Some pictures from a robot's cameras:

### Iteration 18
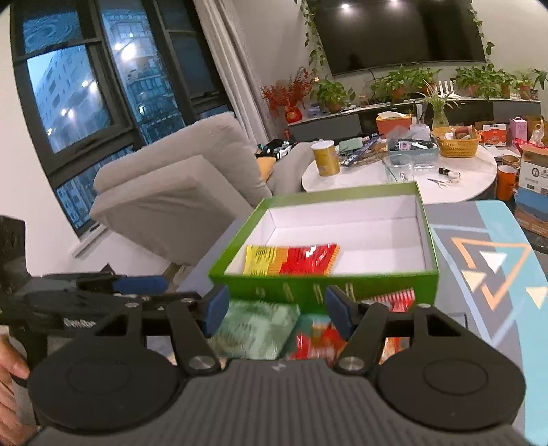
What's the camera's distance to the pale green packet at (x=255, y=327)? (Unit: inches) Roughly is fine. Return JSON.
{"value_in": 10}
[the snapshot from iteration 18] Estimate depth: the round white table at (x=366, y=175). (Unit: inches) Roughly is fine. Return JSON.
{"value_in": 33}

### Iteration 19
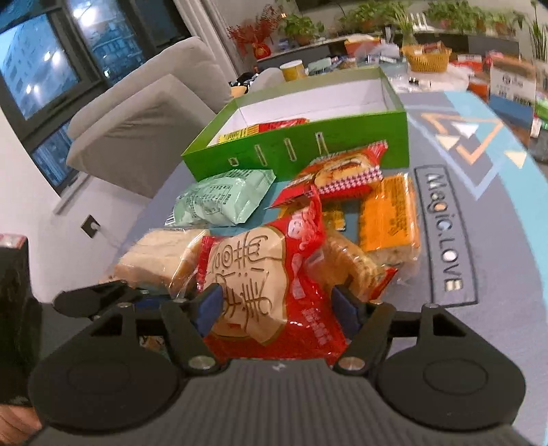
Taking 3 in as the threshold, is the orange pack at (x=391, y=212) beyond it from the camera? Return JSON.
{"value": true}
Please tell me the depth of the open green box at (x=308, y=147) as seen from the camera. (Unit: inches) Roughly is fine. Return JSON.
{"value_in": 10}
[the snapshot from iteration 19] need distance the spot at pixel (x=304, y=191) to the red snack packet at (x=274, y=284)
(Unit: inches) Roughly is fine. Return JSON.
{"value_in": 3}
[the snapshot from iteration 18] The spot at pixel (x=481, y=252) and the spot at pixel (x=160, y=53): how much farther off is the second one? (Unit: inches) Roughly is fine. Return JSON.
{"value_in": 47}
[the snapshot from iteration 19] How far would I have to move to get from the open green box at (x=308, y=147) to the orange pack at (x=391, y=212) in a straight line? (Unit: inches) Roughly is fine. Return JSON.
{"value_in": 5}
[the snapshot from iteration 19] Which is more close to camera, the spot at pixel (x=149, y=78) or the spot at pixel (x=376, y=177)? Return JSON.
{"value": "spot at pixel (x=376, y=177)"}
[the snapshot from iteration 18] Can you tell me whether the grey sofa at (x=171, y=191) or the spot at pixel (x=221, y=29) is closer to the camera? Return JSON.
{"value": "grey sofa at (x=171, y=191)"}
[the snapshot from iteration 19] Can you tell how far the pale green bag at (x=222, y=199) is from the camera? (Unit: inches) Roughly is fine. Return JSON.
{"value_in": 10}
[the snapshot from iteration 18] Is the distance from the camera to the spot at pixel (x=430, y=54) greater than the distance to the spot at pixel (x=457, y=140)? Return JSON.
{"value": true}
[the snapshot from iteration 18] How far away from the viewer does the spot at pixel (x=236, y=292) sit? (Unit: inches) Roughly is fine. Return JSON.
{"value_in": 13}
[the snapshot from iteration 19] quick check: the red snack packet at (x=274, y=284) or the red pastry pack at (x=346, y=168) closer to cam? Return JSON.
{"value": "red snack packet"}
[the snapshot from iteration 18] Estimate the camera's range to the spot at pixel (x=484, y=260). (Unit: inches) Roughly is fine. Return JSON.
{"value_in": 10}
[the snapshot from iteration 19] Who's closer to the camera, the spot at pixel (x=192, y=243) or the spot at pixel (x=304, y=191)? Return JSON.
{"value": "spot at pixel (x=304, y=191)"}
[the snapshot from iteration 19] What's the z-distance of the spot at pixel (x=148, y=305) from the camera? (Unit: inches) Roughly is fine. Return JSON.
{"value_in": 7}
